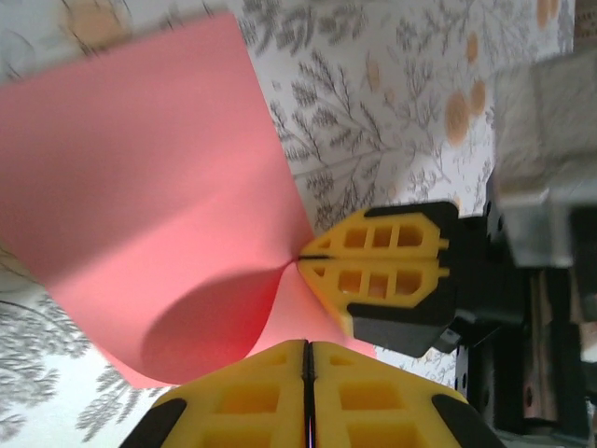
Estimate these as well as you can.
camera to point (277, 172) distance pls
[cm] Return JSON.
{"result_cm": 15.7}
is point (342, 238) behind point (462, 329) depth-wise
Return JSON.
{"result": true}
In this picture, how far from the camera is point (223, 193) in cm? Return JSON.
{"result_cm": 14.1}
How far off is point (342, 238) from point (215, 216) in cm? Return JSON.
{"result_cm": 5.6}
Distance of point (382, 273) from the lens in cm? Return JSON.
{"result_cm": 14.3}
